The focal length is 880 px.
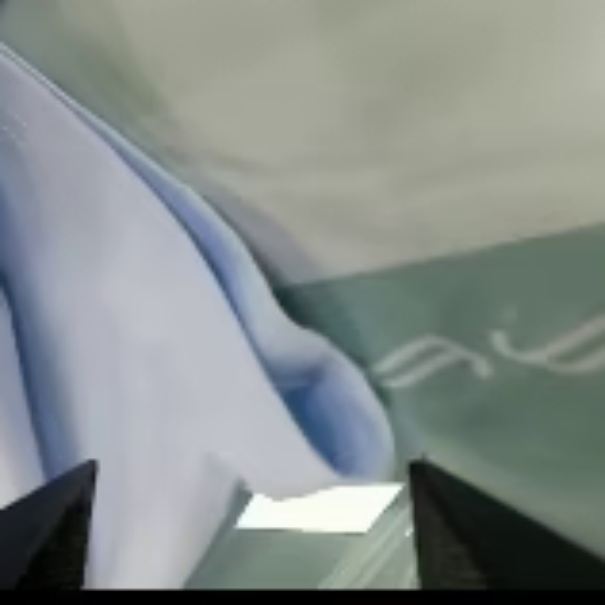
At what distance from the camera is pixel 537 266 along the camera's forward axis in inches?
6.16

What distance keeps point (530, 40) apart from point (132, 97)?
0.296ft

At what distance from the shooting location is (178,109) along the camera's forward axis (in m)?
0.186

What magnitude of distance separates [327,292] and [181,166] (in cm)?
4.3

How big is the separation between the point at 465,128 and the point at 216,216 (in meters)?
0.060

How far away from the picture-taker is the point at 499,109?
146mm

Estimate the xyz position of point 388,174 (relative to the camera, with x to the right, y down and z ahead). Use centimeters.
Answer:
(1.6, -2.4, 16.4)

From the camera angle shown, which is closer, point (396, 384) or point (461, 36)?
point (461, 36)

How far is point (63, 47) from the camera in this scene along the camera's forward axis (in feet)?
0.646

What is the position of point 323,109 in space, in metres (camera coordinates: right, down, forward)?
(0.004, -0.036, 0.165)

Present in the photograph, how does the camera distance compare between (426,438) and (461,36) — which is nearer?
(461,36)

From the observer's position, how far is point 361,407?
0.635 feet

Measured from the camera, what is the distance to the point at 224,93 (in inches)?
6.95

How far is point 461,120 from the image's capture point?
151mm

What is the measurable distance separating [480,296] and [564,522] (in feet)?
0.159

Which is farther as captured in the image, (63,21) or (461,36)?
(63,21)

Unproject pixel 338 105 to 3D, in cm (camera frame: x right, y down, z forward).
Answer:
(0.7, -3.6, 16.3)

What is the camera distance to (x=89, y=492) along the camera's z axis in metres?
0.182

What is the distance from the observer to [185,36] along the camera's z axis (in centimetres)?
17.6

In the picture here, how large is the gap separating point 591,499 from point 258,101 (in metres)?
0.100

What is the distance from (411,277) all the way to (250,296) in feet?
0.119
